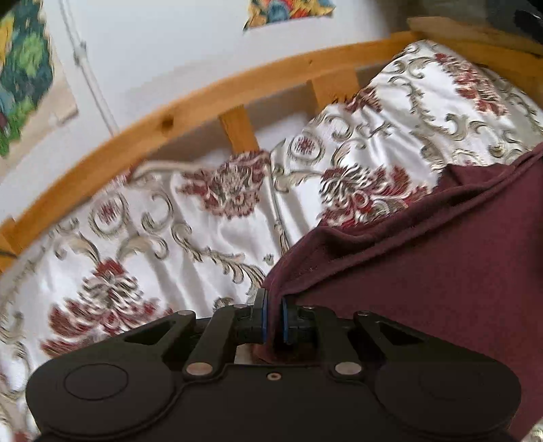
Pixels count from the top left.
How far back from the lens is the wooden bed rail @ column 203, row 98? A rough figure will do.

364 millimeters

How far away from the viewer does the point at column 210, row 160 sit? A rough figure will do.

437 millimeters

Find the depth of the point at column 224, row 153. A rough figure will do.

440 millimeters

